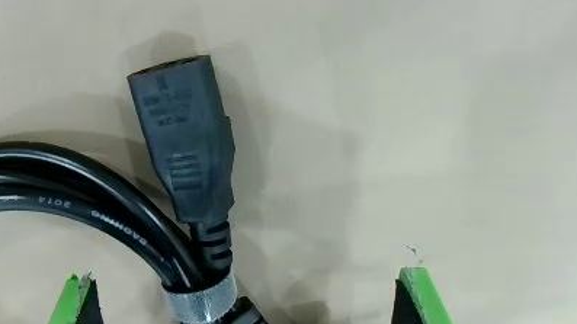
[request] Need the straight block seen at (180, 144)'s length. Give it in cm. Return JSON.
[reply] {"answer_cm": 4.7}
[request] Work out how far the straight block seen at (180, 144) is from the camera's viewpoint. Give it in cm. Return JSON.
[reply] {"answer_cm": 13.7}
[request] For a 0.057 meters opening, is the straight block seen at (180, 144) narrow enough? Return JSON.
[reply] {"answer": true}
